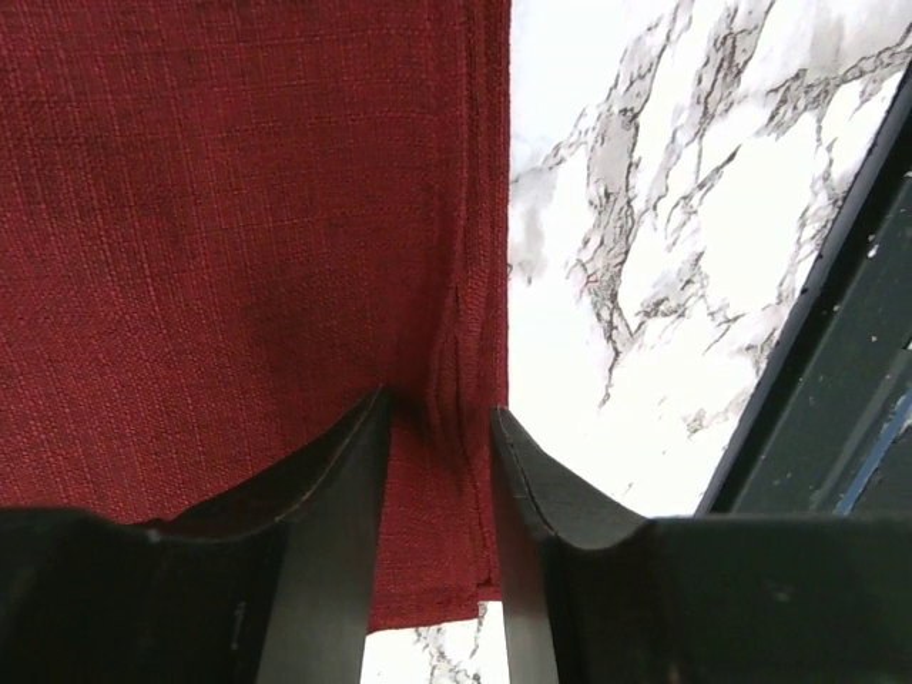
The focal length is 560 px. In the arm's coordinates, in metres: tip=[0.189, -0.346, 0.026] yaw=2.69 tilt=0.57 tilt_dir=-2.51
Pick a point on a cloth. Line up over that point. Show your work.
Cloth: pixel (254, 188)
Spot straight below the gripper: (430, 408)
Offset right in the picture ≈ -0.039 m
Offset up in the picture ≈ 0.060 m
Picture right, in the arm's axes = (cos(yaw), sin(yaw)) = (cos(2.69), sin(2.69)) = (-0.900, 0.436)
Picture up, in the arm's axes = (-sin(yaw), cos(yaw)) = (-0.436, -0.900)
Move = offset right × picture right + offset up × picture up = -0.039 × (-0.900, 0.436) + 0.060 × (-0.436, -0.900) = (0.009, -0.071) m
New position = tip + move = (0.189, -0.346) + (0.009, -0.071) = (0.198, -0.417) m
Length of the move = √(0.009² + (-0.071)²) = 0.072 m
Already lined up (within 0.02 m)? 0.072 ≥ 0.02, so no
